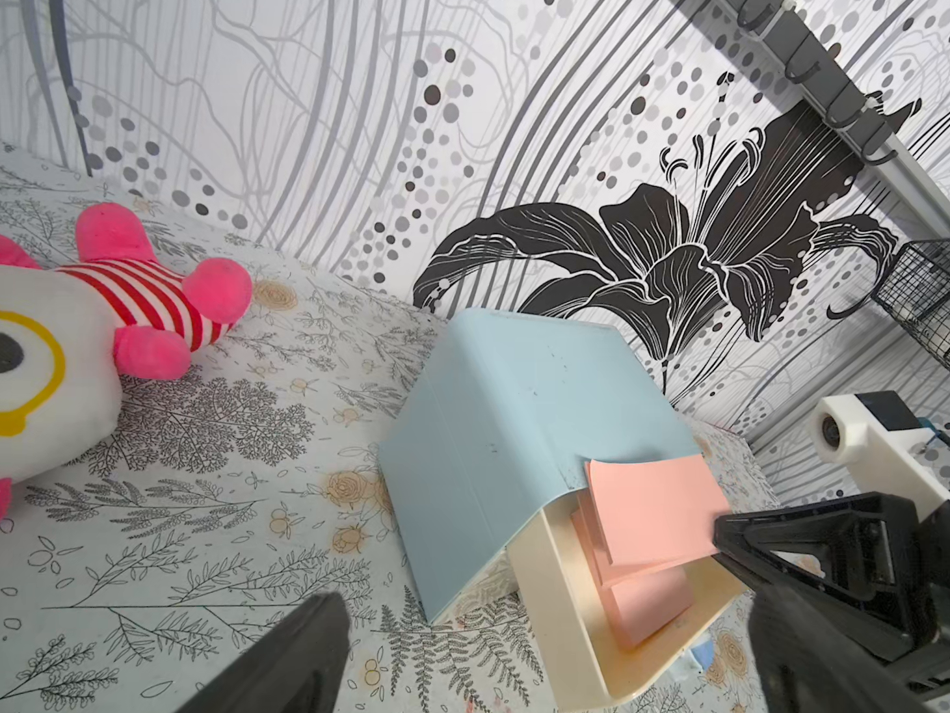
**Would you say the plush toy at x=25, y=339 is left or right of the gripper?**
Left

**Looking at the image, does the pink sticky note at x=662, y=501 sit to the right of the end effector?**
Yep

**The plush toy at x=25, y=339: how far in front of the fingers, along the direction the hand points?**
13.5cm

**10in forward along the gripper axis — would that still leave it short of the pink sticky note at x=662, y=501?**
Nope

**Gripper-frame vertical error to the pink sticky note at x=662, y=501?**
Down 8.2cm

